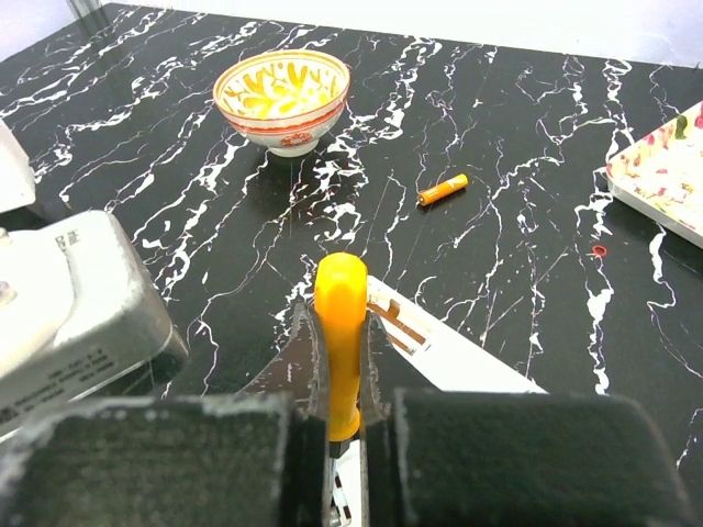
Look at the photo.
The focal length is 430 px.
Operator: How far back from the lens is the loose orange battery at (442,190)?
1: 167 mm 2: 338 mm
Robot: 2
Operator: Given 200 mm, is the spot at pixel (81,286) nearer the camera than that?
1: No 2: Yes
Robot: 2
Operator: The spot at pixel (640,385) nearer to the lens than the spot at pixel (187,225)?
1: Yes 2: No
Robot: 1
Operator: Let me check the distance from the spot at pixel (640,385) to the spot at pixel (187,225).
1: 549 mm 2: 327 mm
Robot: 2
Operator: The spot at pixel (610,260) — depth?
1: 415 mm 2: 296 mm
Robot: 2
Operator: how far is it the loose orange battery at (442,190) to the spot at pixel (153,36)
1: 95 mm 2: 282 mm 3: 164 mm 4: 485 mm
Robot: 4
